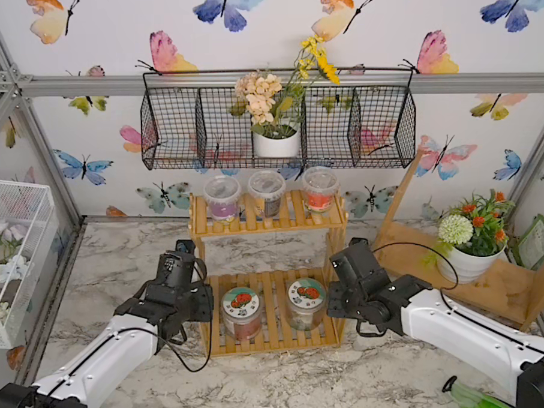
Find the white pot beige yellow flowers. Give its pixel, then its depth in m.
(273, 102), 0.838 m
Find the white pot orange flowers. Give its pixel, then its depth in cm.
(472, 240), 91.4 cm
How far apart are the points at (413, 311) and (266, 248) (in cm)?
61.6
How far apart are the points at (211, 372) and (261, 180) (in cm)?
42.0
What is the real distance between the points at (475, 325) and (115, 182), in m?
0.950
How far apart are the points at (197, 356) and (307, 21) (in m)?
0.717
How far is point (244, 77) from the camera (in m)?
0.902
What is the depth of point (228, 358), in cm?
96.0
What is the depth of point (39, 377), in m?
0.946
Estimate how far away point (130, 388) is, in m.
0.925
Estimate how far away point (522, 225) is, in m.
1.209
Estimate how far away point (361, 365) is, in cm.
96.5
